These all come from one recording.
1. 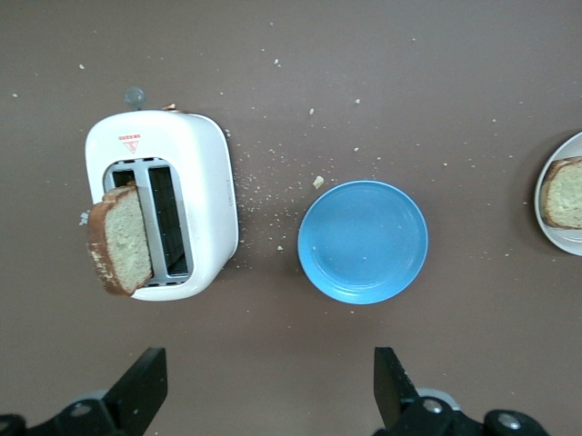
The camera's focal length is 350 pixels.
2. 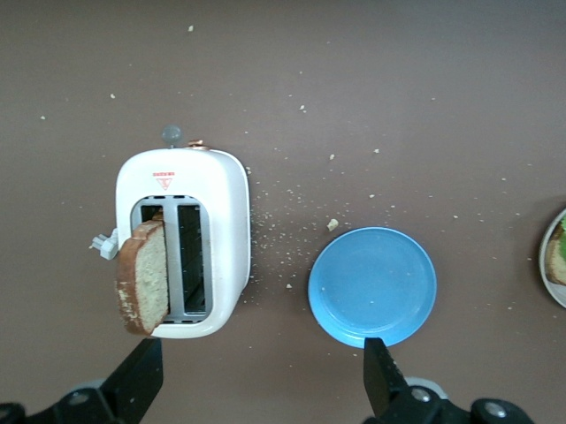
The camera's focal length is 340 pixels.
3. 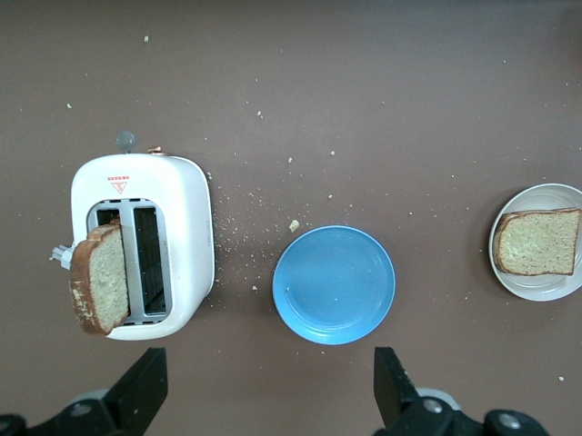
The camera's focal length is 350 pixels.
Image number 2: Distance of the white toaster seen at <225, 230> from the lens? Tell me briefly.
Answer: Maybe 38 centimeters.
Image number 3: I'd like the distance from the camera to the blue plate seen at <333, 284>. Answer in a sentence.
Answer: I'd estimate 58 centimeters.
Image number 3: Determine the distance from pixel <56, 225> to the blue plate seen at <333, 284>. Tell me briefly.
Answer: About 45 centimeters apart.
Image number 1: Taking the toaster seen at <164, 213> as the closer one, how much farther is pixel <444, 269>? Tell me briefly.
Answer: Roughly 15 centimeters farther from the camera.
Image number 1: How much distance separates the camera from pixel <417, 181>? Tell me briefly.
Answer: About 54 centimeters.
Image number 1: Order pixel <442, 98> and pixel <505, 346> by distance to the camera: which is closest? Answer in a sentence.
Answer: Pretty sure it's pixel <442, 98>.
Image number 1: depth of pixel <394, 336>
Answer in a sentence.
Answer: It's about 60 centimeters away.
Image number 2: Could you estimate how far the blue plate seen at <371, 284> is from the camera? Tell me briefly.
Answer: Maybe 55 centimeters.
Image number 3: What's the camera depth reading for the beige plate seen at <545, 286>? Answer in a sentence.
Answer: That's 60 centimeters.
